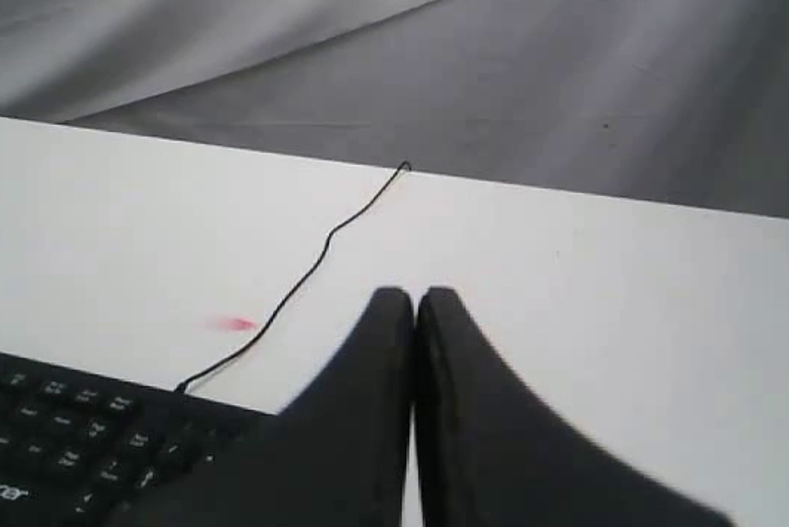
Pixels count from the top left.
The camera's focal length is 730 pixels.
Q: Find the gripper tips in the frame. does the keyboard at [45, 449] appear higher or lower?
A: Lower
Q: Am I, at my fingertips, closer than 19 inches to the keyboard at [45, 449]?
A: Yes
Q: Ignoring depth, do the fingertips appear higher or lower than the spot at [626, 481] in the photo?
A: Higher
